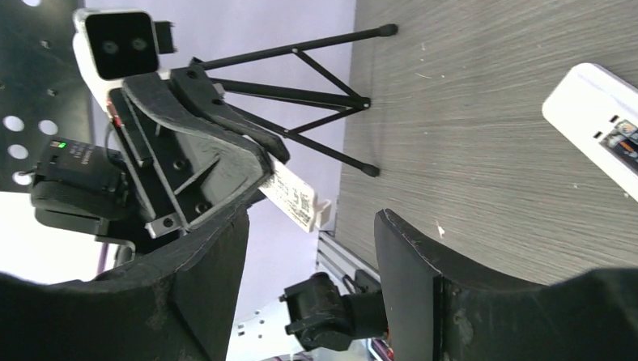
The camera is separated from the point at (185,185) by 20.0 cm.
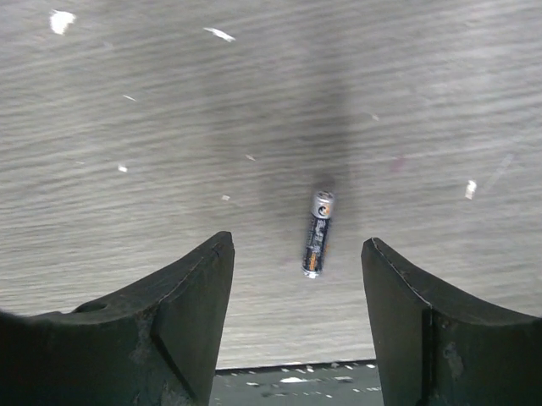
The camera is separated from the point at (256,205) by 17.4 cm.
